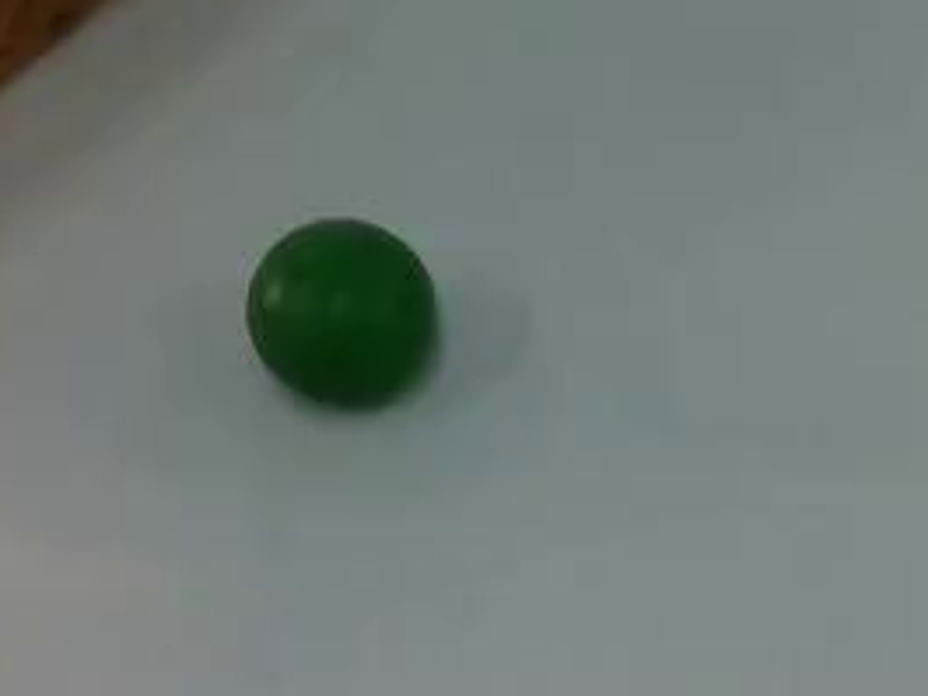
**Question:** Quick one: is the green ball at [341, 313] under 66 millimetres wide? Answer yes or no.
**Answer:** Yes.

**Question:** How far away does the green ball at [341, 313] sit from the point where this was shot?
**Answer:** 490 millimetres.

